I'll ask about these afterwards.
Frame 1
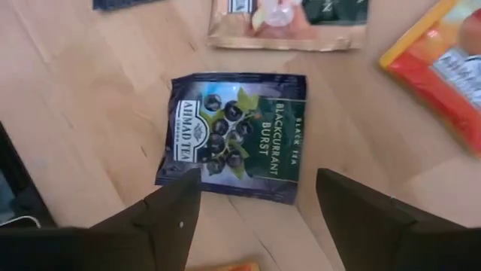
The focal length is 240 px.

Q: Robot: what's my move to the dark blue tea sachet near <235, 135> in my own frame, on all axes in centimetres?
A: 1.2 centimeters to the left; 1.2 centimeters up; 2.2 centimeters forward
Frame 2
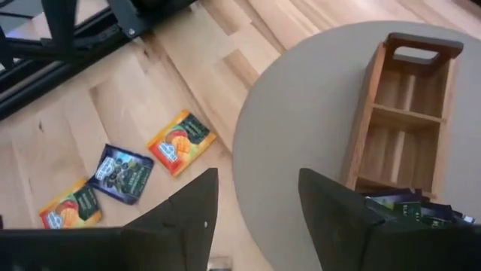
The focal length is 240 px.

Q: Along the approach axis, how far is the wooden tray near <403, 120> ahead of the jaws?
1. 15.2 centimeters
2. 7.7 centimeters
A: 1
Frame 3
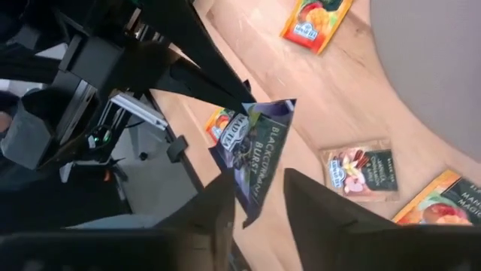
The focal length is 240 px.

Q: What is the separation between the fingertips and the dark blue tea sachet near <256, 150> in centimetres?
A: 2.0 centimeters
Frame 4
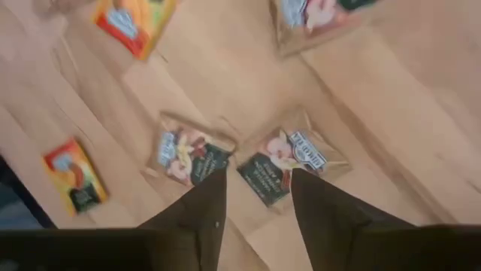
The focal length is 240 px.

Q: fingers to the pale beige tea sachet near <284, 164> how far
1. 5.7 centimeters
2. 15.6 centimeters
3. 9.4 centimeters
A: 3
